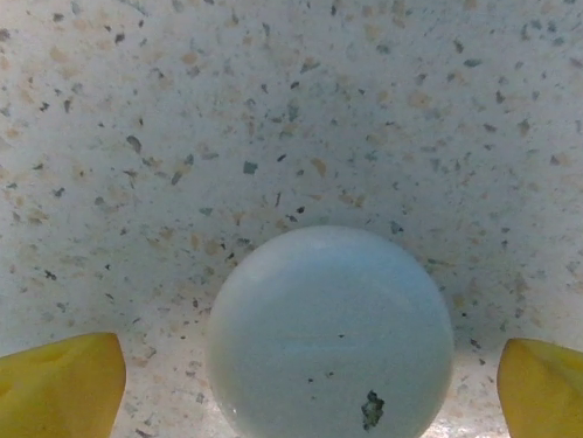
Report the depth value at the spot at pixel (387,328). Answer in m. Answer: 0.084
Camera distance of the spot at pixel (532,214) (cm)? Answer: 9.8
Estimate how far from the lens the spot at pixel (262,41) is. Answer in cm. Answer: 9.4
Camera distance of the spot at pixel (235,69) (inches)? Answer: 3.8
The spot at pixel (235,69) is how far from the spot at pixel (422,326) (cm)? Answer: 6.4
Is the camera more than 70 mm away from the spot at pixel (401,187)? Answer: Yep.
